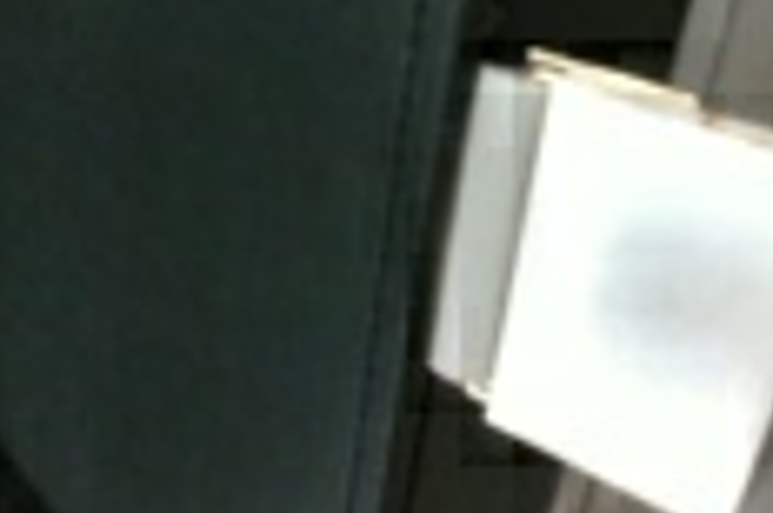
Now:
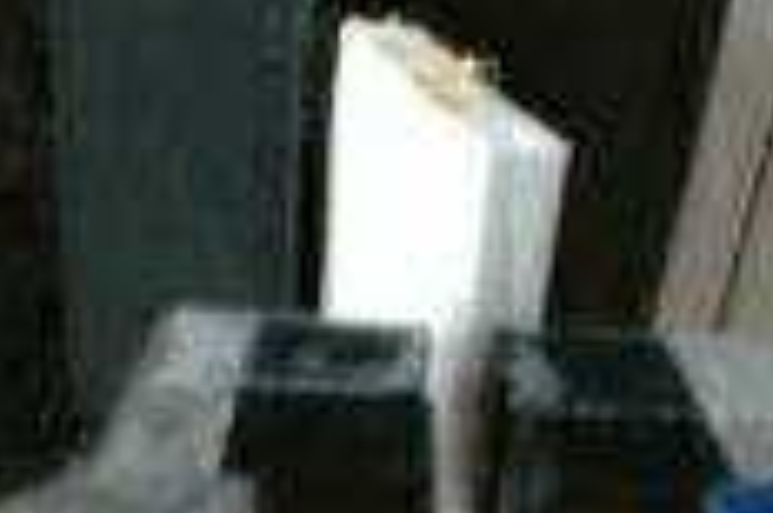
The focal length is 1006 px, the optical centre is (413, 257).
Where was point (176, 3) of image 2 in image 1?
[236, 23]
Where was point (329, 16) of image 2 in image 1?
[466, 52]
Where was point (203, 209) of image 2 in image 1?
[278, 200]
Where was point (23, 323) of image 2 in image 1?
out of view
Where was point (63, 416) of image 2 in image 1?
out of view
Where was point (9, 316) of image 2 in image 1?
out of view
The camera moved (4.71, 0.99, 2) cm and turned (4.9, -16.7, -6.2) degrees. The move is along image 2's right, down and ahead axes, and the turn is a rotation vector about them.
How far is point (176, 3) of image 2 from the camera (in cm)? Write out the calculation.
In image 1: (236, 23)
Lens distortion: small
With the camera's turn undone = (236, 23) rotated by (-4.9, 16.7, 6.2) degrees = (553, 112)
Parallax in x = 553 − 176 = 377 px
Pixels from centre = 553 − 413 = 140 px
Depth = (focal length × move right − pixels from centre × move ahead) ÷ parallax = (1006 × 4.71 − 140 × 2) ÷ 377 = (4738.26 − 280) ÷ 377 = 4458.26 ÷ 377 = 11.8 cm
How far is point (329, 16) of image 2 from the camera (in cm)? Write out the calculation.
In image 1: (466, 52)
Lens distortion: small
With the camera's turn undone = (466, 52) rotated by (-4.9, 16.7, 6.2) degrees = (789, 154)
Parallax in x = 789 − 329 = 460 px
Pixels from centre = 789 − 413 = 376 px
Depth = (focal length × move right − pixels from centre × move ahead) ÷ parallax = (1006 × 4.71 − 376 × 2) ÷ 460 = (4738.26 − 752) ÷ 460 = 3986.26 ÷ 460 = 8.7 cm
